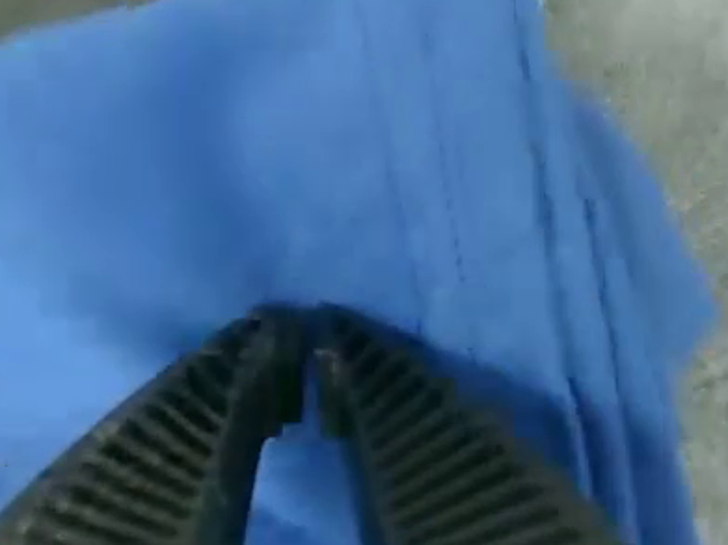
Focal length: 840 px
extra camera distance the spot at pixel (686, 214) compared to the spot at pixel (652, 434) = 4.7 cm
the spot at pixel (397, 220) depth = 14.5 cm
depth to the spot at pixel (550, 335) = 14.3 cm
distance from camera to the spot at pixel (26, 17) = 16.2 cm
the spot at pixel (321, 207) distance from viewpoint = 14.7 cm
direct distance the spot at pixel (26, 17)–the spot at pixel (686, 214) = 14.8 cm
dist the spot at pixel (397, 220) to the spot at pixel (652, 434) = 5.8 cm
